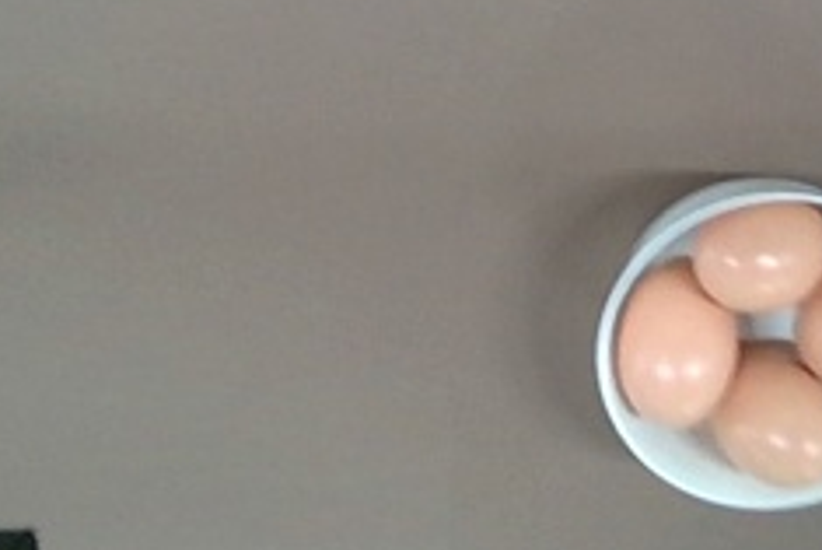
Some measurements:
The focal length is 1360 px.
Operator: Estimate the orange-brown egg at <676, 334>'s real width, not how big it looks in the image. (in cm)
Robot: 4.1 cm or so.
Operator: What's the camera depth reading for the orange-brown egg at <676, 334> (cm)?
Robot: Maybe 46.8 cm.
